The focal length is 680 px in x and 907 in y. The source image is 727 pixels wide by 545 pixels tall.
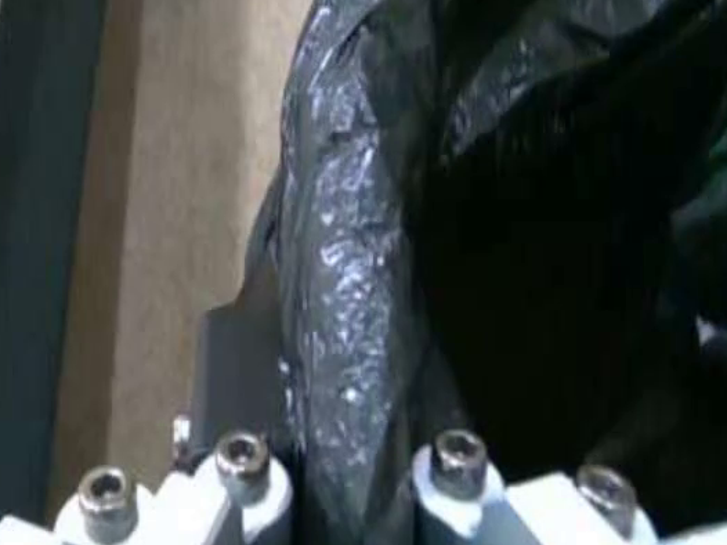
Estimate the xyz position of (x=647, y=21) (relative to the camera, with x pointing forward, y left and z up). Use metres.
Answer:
(0.169, -0.064, 0.043)

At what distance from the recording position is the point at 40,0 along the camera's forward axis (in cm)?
43.5

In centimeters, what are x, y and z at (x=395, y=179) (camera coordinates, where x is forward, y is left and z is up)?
(11.0, -0.5, 1.1)

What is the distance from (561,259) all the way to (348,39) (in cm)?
10.3

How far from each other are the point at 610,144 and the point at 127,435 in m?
0.51

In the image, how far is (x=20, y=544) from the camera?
75mm

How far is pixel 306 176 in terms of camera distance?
0.11 metres

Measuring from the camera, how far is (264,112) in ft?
2.29

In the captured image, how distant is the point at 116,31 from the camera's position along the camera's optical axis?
0.88 meters

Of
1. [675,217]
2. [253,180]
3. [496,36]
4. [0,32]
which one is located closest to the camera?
[496,36]

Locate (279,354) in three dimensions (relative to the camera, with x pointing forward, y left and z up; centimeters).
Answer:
(11.1, 1.4, -1.0)

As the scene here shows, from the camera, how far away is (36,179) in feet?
1.26

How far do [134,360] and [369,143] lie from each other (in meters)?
0.56

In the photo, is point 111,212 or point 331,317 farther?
point 111,212

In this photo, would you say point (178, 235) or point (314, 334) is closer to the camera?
point (314, 334)

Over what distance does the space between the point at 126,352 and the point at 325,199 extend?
57.4cm

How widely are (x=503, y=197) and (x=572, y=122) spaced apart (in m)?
0.02

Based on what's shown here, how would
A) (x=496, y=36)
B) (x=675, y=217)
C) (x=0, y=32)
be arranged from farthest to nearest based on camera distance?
(x=0, y=32)
(x=675, y=217)
(x=496, y=36)

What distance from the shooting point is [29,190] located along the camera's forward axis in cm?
37.6

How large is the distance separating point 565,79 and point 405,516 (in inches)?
4.11

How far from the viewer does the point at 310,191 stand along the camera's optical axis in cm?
11.1

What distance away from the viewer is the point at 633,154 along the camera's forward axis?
0.19m
